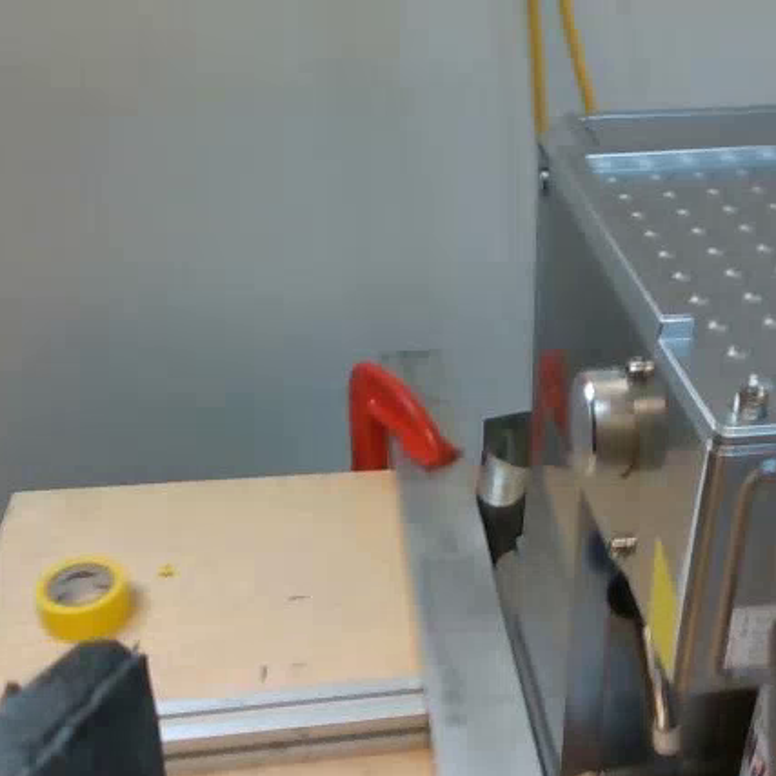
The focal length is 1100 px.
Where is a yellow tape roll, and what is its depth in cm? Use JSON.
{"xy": [84, 595], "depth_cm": 69.5}
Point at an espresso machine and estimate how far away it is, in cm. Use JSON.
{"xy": [769, 417], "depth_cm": 29.5}
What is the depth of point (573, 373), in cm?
44.7
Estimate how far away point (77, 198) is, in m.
0.963
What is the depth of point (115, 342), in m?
1.045
